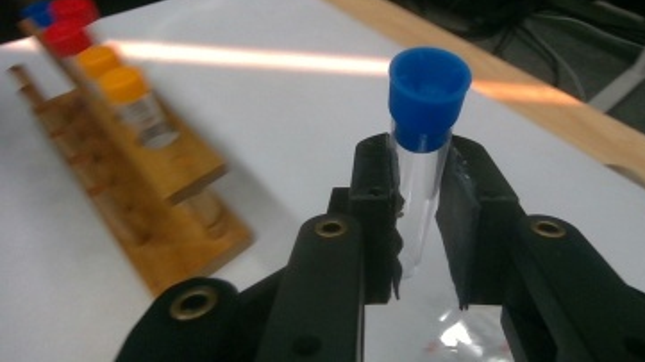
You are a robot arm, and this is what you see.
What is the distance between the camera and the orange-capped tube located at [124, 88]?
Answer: About 0.193m.
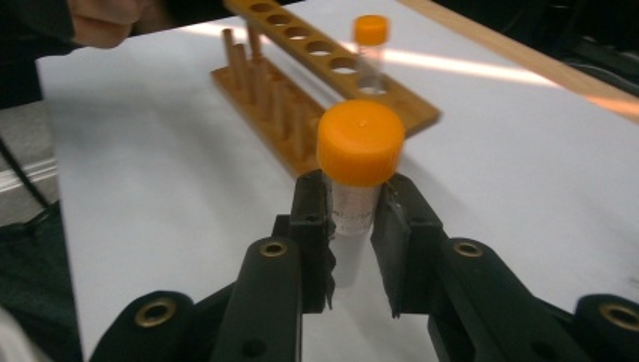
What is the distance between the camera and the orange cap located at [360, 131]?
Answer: About 0.063m.
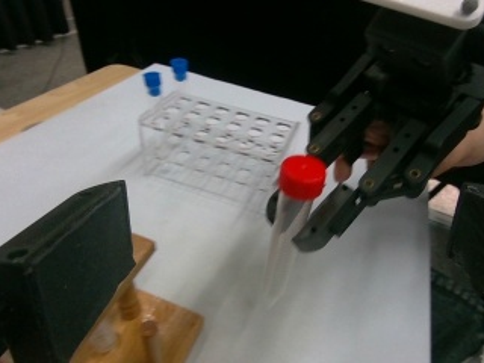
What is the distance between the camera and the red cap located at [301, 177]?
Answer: About 0.142m.
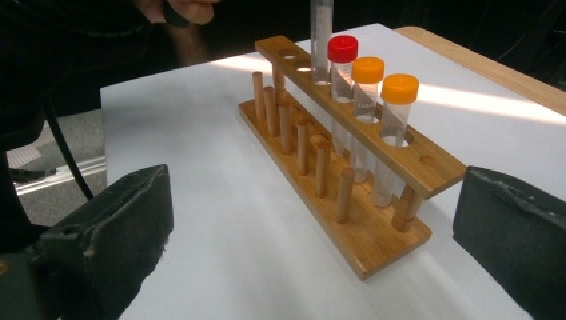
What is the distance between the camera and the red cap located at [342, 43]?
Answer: About 0.197m.
